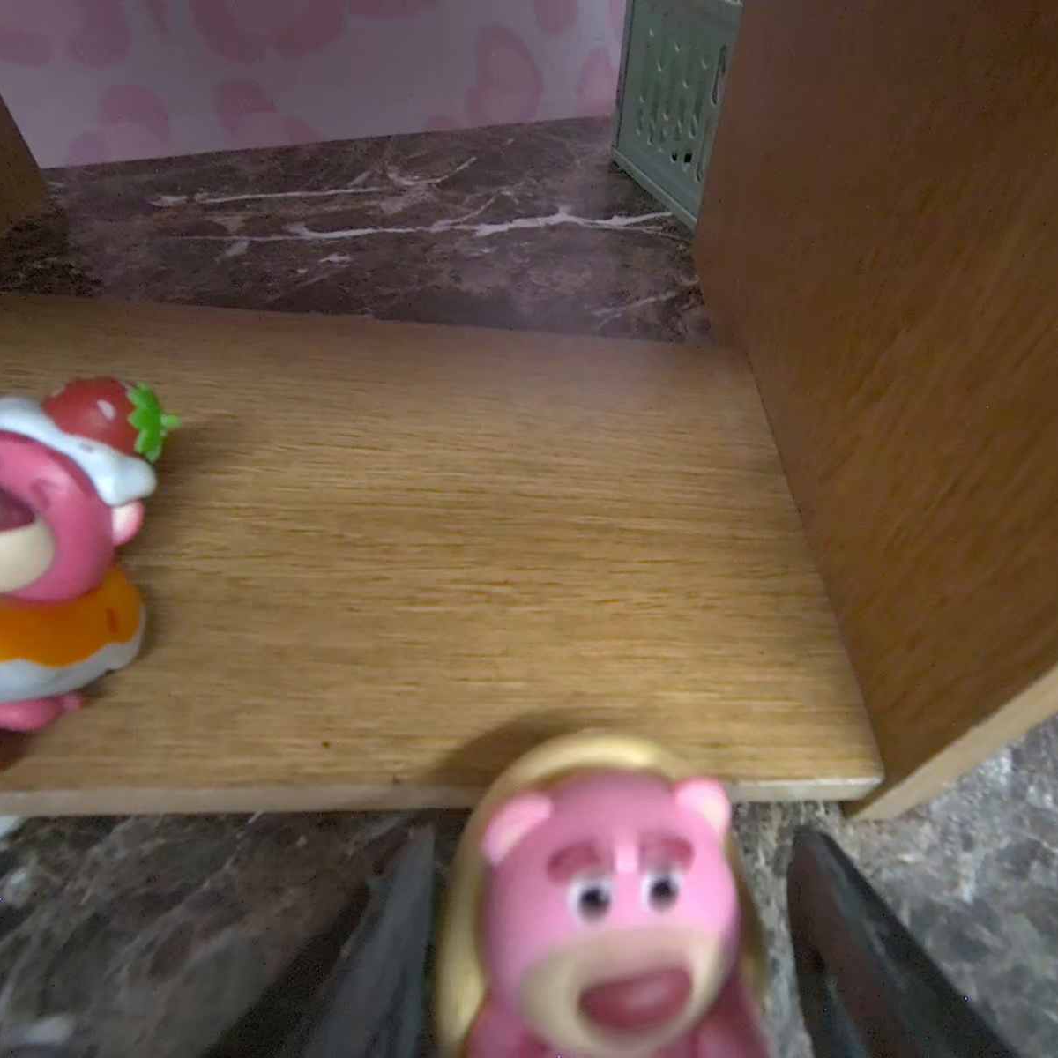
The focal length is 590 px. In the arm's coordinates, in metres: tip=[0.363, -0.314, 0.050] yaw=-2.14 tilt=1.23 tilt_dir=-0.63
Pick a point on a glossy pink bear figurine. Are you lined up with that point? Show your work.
Glossy pink bear figurine: at (610, 926)
Spot straight below the gripper: (614, 862)
Gap right in the picture ≈ -0.003 m
Gap up in the picture ≈ -0.012 m
Picture right, in the arm's axes = (cos(yaw), sin(yaw)) = (cos(-2.14), sin(-2.14)) = (-0.539, -0.842)
Picture up, in the arm's axes = (-sin(yaw), cos(yaw)) = (0.842, -0.539)
Move = gap right × picture right + gap up × picture up = -0.003 × (-0.539, -0.842) + (-0.012) × (0.842, -0.539) = (-0.008, 0.009) m
Target = tip + move = (0.363, -0.314) + (-0.008, 0.009) = (0.355, -0.305) m
Distance to move = √((-0.008)² + 0.009²) = 0.012 m
Lined up (within 0.02 m)? 0.012 < 0.02, so yes
